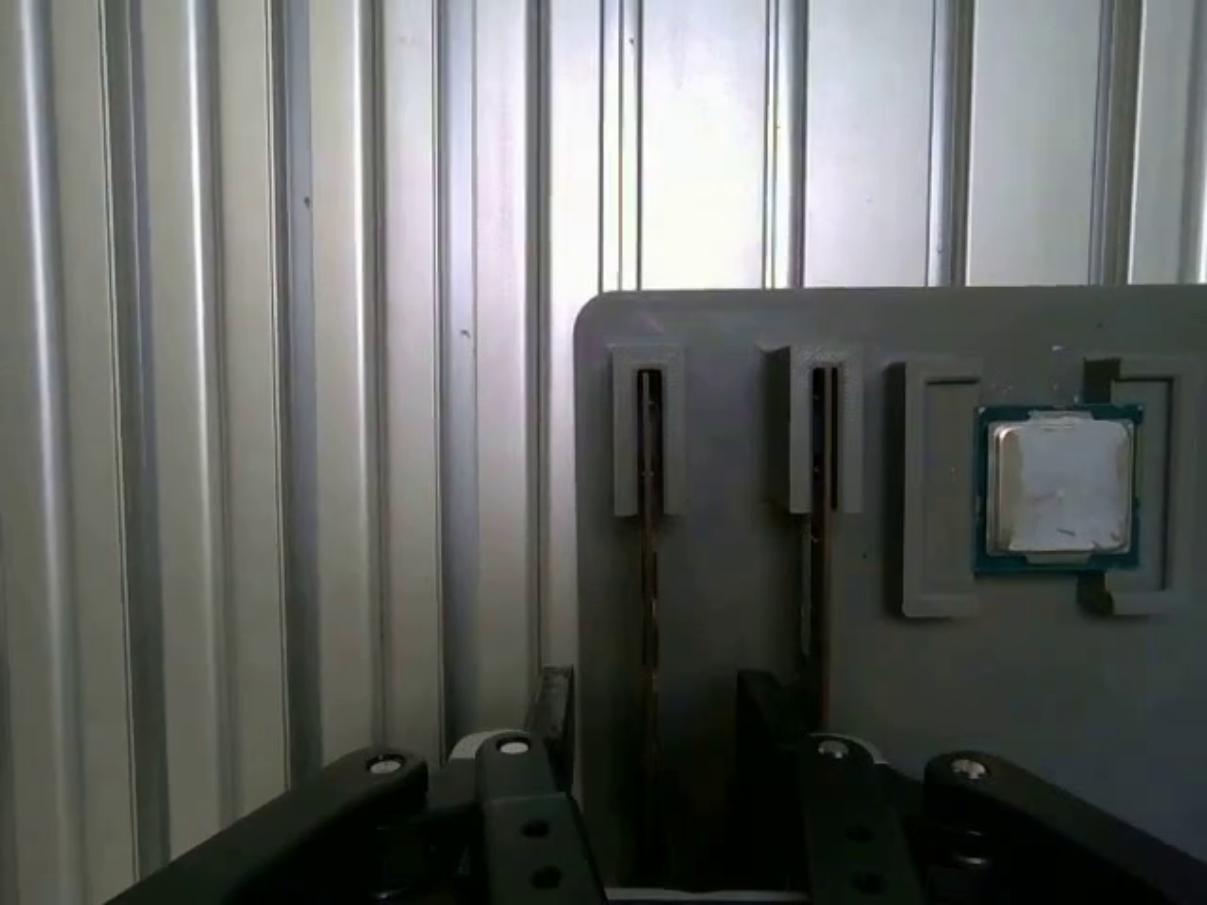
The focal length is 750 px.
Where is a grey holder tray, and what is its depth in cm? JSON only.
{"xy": [736, 321], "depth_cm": 17.0}
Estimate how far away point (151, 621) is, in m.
0.186
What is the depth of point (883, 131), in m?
0.175
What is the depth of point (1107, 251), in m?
0.176
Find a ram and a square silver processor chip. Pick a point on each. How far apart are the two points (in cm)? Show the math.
Ram: pixel (651, 547), depth ≈ 15.9 cm
Square silver processor chip: pixel (1058, 487), depth ≈ 16.1 cm
Difference across the image ≈ 9.0 cm
Depth difference = 16.1 - 15.9 = 0.2 cm
Straight-line distance = √(difference across the image² + depth difference²) = √(9.0² + 0.2²) = 9.0 cm
